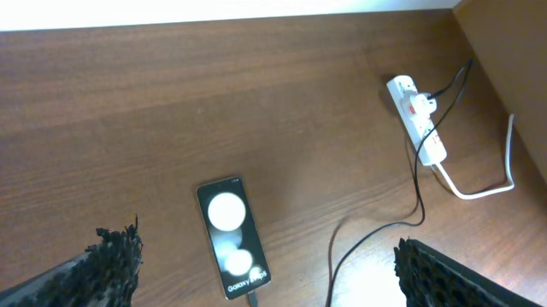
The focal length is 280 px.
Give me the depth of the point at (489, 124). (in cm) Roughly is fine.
74cm
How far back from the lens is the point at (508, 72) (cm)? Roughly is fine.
77cm
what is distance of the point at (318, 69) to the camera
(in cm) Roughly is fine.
57cm
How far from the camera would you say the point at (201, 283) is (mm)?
378mm
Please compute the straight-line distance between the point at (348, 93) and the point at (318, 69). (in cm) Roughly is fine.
8cm
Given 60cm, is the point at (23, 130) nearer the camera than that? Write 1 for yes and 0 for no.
1
